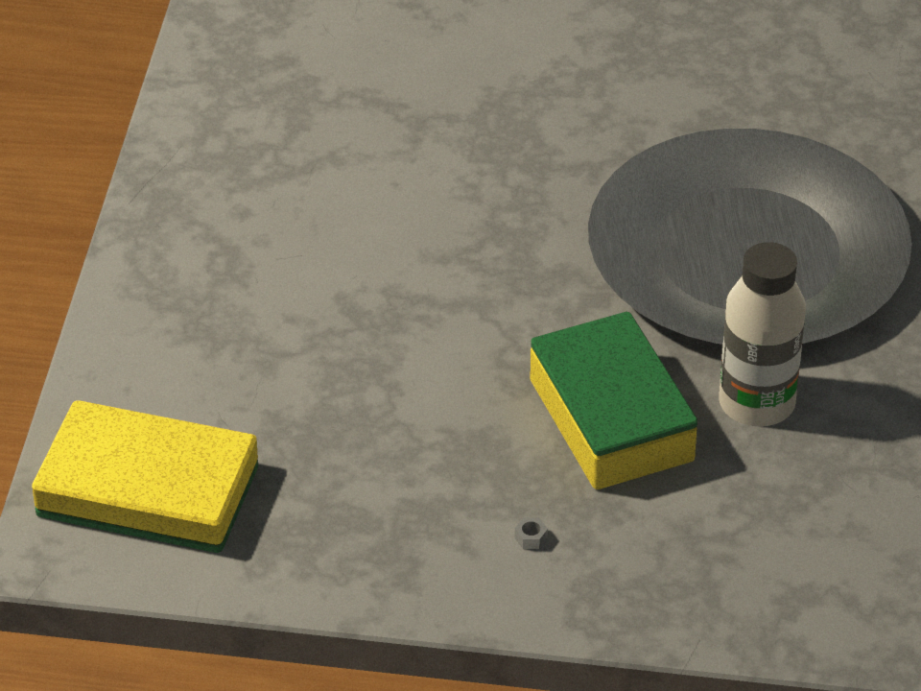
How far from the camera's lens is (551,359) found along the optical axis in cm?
181.8

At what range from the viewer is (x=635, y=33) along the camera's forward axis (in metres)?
2.084

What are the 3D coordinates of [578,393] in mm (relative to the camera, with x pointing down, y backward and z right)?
(28, -1798, 67)

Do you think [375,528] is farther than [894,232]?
No

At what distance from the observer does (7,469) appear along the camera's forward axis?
2746 millimetres

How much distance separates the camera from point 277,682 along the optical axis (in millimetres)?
2576

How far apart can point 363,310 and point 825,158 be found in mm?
312

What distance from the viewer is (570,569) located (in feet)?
5.738

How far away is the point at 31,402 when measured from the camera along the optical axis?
9.200 ft

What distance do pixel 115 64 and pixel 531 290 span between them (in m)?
1.312

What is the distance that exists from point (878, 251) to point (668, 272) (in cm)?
12.8

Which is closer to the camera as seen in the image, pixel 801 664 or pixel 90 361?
pixel 801 664

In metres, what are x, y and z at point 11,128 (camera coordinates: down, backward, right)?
(-0.212, -3.070, -0.437)

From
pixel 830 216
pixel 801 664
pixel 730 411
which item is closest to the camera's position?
pixel 801 664

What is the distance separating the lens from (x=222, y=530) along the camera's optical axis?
5.736 ft

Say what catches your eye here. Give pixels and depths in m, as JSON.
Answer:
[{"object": "bottle", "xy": [763, 338], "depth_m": 1.777}]

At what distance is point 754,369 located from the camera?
179.6 centimetres

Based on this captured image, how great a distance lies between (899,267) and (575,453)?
0.246 m
